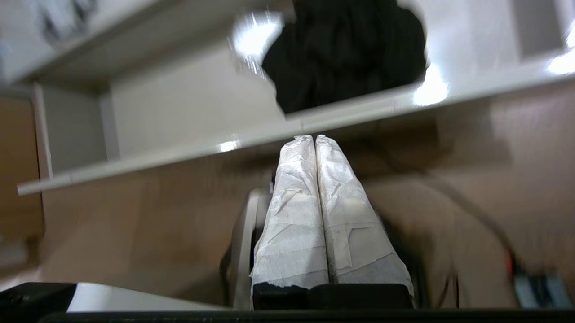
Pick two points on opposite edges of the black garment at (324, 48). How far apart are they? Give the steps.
Actual size ≈ 28.8 cm
Opposite edges: (262, 64), (421, 25)
Apparent size = √((421 − 262)² + (64 − 25)²) = 164 px
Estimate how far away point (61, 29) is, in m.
0.591
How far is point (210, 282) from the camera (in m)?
1.242
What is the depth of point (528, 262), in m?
0.789
